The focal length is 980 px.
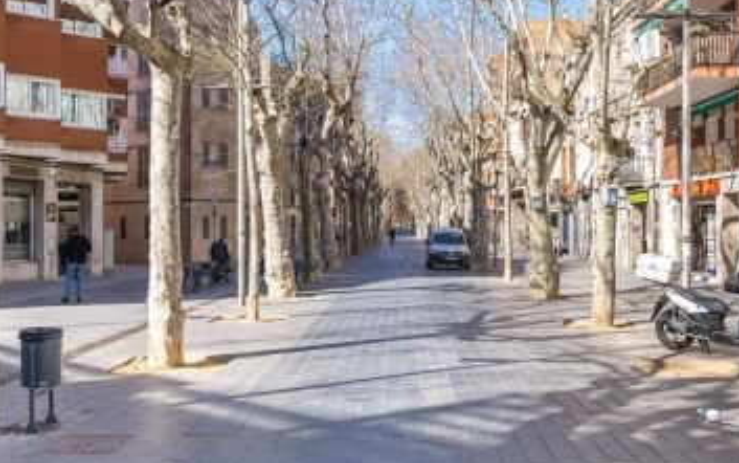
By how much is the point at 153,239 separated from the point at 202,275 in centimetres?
1731

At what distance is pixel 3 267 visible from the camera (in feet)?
105

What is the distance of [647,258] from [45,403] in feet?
49.7

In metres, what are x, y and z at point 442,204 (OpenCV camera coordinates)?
(5.07, -1.86, 67.70)

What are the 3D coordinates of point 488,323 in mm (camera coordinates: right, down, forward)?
(2198, 1696, 17954)

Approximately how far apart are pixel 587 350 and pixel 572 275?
2309 centimetres

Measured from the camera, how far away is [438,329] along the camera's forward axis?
55.3 feet

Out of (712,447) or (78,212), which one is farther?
(78,212)

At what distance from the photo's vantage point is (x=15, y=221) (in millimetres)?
32929

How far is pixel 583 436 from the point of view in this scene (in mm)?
8137

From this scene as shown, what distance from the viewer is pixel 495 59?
122 feet

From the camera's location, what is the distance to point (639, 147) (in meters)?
40.4

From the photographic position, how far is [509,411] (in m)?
9.30

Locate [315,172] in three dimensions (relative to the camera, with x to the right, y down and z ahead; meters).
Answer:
(-2.10, -2.27, 38.77)

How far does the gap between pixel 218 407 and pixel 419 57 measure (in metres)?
26.5

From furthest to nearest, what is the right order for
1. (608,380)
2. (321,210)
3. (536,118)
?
(321,210) > (536,118) > (608,380)

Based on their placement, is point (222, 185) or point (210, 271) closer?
point (210, 271)

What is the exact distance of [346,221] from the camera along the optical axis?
53.3 metres

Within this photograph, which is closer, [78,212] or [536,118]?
[536,118]

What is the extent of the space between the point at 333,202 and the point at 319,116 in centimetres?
1153

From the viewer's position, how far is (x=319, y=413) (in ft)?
30.6

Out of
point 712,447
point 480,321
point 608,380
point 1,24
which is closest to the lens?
point 712,447

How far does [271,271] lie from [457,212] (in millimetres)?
29679
